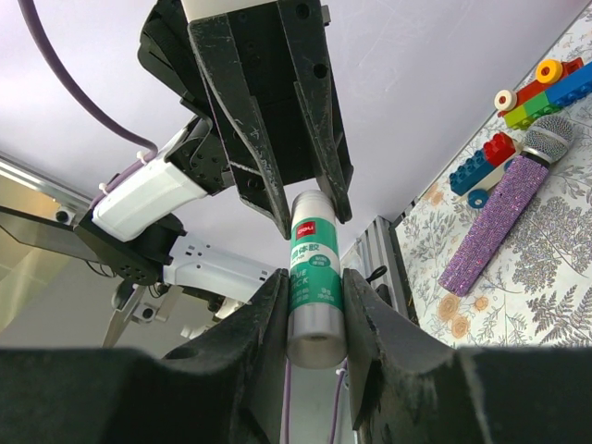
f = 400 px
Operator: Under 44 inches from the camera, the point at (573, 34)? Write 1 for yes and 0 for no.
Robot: 1
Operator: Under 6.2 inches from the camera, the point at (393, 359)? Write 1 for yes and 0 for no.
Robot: 1
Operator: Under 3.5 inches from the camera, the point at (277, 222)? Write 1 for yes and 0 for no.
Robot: 0
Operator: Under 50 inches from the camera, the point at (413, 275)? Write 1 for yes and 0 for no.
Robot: 1
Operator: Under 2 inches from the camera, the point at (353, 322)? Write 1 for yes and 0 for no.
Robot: 0
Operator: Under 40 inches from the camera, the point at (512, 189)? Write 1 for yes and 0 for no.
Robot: 1
